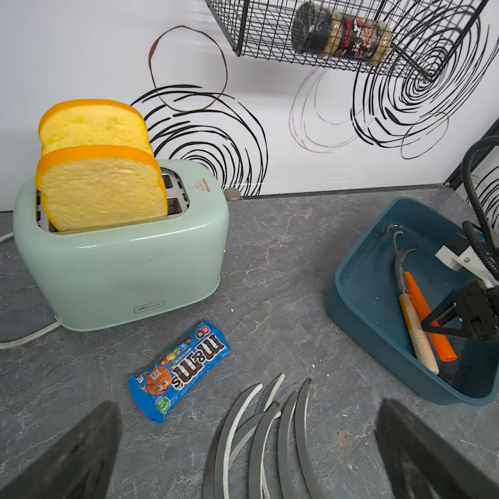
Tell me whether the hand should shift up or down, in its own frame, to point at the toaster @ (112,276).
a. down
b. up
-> a
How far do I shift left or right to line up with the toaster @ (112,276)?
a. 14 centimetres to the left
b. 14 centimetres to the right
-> a
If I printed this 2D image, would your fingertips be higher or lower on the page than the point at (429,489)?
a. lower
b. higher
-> b
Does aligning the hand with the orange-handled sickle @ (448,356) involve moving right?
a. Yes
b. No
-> a
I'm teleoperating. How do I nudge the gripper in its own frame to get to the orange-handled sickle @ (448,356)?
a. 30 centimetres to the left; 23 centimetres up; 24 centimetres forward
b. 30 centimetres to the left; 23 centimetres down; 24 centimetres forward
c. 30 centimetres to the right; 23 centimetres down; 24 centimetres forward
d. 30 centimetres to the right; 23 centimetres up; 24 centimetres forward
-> c
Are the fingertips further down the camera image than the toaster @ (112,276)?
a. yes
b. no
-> a
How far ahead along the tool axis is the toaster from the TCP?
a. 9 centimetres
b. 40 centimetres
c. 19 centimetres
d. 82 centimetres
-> c
